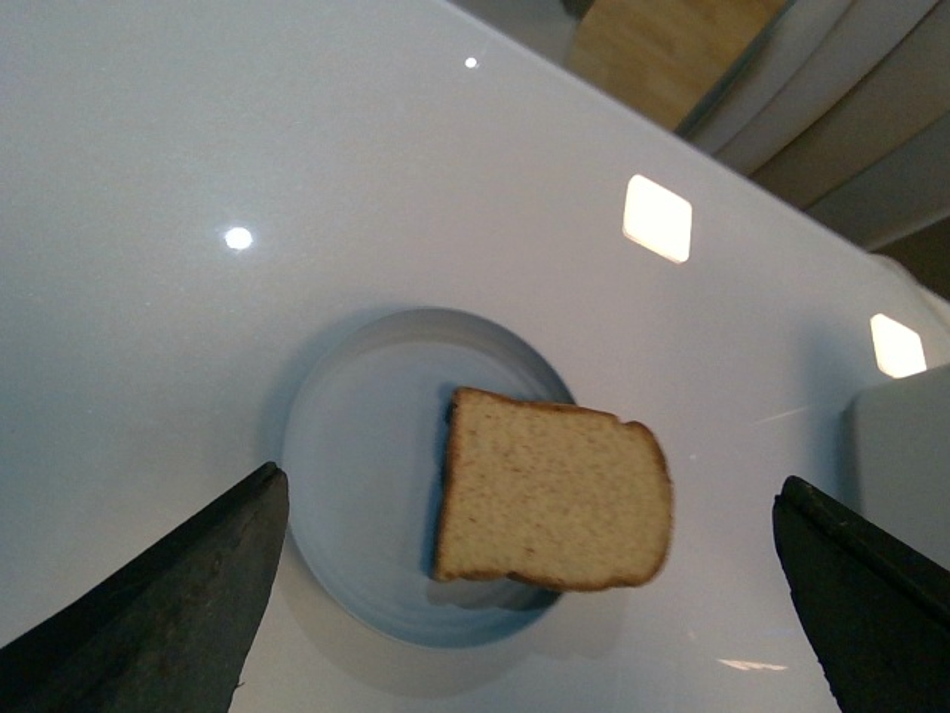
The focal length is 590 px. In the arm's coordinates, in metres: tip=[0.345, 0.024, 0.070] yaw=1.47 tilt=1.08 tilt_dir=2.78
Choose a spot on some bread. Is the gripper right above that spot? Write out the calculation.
Bread: pixel (549, 492)
Where the gripper would land: (272, 614)
Error right in the picture ≈ 0.142 m
Error up in the picture ≈ 0.072 m
Picture right, in the arm's axes = (cos(yaw), sin(yaw)) = (cos(1.47), sin(1.47)) = (0.101, 0.995)
Picture up, in the arm's axes = (-sin(yaw), cos(yaw)) = (-0.995, 0.101)
Move = error right * picture right + error up * picture up = 0.142 * (0.101, 0.995) + 0.072 * (-0.995, 0.101) = (-0.057, 0.149) m
New position = tip + move = (0.345, 0.024) + (-0.057, 0.149) = (0.288, 0.173) m
Distance to move = sqrt((-0.057)^2 + 0.149^2) = 0.160 m
Lined up (within 0.02 m)? 0.160 >= 0.02, so no
